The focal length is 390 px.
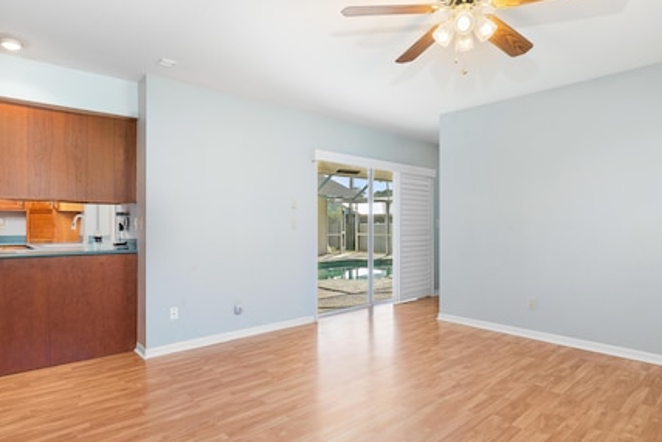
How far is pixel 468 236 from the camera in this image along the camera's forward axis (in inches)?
179

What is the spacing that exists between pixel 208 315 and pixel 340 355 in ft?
4.64

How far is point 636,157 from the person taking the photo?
10.9 ft

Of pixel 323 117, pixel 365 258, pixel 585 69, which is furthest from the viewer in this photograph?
pixel 365 258

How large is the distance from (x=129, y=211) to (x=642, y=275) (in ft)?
16.1

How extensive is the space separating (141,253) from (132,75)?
1658mm

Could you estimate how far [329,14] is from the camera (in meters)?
2.53

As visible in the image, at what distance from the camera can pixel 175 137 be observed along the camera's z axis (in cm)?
381

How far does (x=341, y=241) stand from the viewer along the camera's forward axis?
296 inches

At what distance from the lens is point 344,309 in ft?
17.6

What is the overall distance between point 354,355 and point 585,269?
237 cm

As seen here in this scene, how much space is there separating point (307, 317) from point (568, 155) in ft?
11.1

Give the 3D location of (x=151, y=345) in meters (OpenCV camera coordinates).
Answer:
(-1.64, 1.14, 3.63)

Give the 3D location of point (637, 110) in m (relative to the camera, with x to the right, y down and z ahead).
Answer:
(2.72, -0.97, 3.31)

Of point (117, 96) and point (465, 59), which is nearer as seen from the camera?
point (465, 59)

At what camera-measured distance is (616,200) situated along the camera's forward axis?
11.3ft

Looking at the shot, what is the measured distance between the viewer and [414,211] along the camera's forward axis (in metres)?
6.09

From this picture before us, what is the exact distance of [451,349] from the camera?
144 inches

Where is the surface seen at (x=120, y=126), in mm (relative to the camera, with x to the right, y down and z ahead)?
(-2061, -928, 3938)

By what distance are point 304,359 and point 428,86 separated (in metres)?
2.87

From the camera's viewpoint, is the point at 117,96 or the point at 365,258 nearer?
the point at 117,96

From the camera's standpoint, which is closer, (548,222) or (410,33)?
(410,33)

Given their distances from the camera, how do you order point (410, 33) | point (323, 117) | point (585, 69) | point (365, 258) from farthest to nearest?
point (365, 258) > point (323, 117) > point (585, 69) > point (410, 33)
